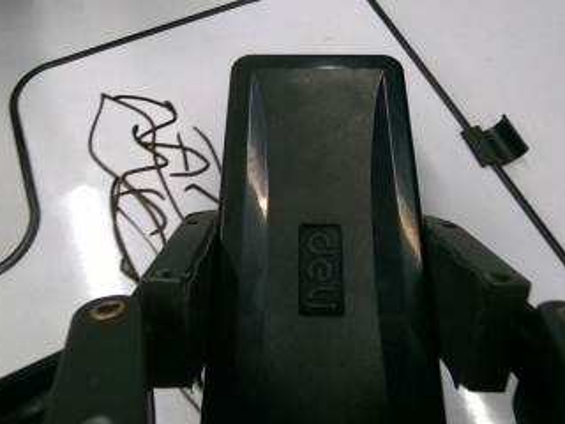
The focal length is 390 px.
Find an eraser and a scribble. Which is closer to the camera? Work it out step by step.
Eraser: pixel (313, 230), depth ≈ 7.9 cm
Scribble: pixel (142, 166), depth ≈ 14.3 cm
Compare the depths: 7.9 < 14.3
Closer: eraser
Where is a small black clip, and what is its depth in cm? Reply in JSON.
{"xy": [493, 140], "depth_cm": 14.7}
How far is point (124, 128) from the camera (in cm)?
15.0
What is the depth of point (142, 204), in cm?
13.7
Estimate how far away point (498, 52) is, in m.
0.17
